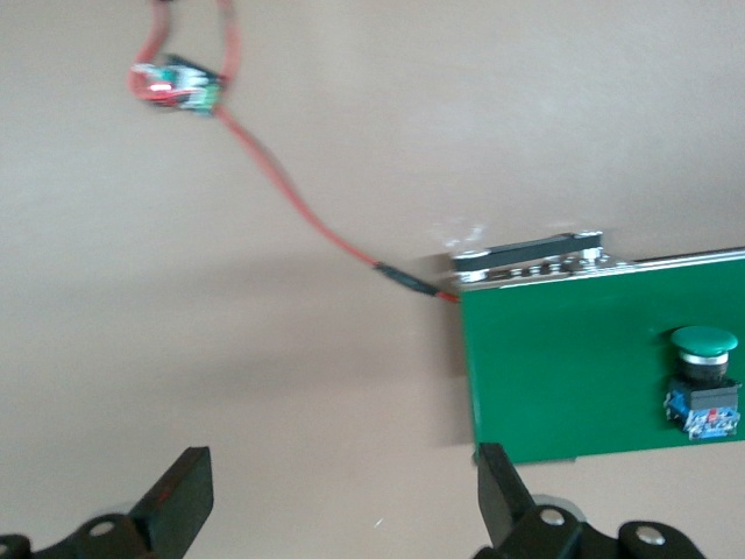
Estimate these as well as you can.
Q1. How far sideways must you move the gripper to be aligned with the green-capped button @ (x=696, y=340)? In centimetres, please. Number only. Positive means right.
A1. 24.6

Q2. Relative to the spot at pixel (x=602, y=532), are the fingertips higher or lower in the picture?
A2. higher

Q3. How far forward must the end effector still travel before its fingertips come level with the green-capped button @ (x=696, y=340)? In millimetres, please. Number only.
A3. 167

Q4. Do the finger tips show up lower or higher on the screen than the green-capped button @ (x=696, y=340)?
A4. lower

